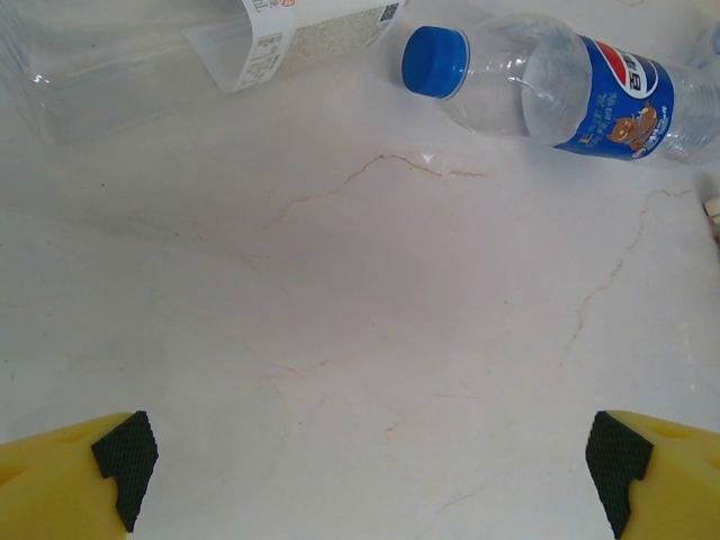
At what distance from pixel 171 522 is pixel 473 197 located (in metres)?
0.201

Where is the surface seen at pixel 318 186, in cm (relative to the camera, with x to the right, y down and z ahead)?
(-1.9, -3.8, 20.0)

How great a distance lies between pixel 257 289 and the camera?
17.7cm

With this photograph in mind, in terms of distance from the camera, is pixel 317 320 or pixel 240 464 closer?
pixel 240 464

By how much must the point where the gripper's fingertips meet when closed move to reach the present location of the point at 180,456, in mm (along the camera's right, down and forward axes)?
(-64, 30, 60)

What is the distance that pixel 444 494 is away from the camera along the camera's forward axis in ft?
0.653

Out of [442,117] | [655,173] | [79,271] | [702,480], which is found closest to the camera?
[702,480]

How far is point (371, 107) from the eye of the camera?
22.3 centimetres

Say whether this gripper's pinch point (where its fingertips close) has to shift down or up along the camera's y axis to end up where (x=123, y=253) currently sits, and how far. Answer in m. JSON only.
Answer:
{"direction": "up", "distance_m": 0.040}

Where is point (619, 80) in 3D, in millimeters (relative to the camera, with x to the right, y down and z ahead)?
(140, -102, 237)

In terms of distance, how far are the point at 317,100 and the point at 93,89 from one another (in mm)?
92

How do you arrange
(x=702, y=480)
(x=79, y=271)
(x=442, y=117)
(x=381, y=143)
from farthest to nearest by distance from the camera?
(x=442, y=117) → (x=381, y=143) → (x=79, y=271) → (x=702, y=480)

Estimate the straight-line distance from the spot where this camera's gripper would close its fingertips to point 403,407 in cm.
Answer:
10.9

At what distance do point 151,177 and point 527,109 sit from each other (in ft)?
0.606

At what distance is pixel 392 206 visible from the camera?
21.7 centimetres

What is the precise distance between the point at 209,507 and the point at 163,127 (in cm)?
14.3

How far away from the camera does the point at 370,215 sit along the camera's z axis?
21.0 centimetres

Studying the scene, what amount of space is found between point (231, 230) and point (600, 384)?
228 mm

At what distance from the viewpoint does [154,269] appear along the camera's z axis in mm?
161

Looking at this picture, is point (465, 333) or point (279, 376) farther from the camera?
point (465, 333)

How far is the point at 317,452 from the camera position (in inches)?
6.93

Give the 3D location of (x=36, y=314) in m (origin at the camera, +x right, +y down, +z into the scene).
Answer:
(-0.105, 0.015, 0.142)

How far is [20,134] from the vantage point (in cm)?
14.9

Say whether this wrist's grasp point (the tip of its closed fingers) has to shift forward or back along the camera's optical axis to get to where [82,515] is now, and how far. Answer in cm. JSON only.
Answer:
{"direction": "back", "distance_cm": 1.9}

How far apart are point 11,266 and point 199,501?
100mm

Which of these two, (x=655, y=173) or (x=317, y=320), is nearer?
(x=317, y=320)

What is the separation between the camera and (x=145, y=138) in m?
0.169
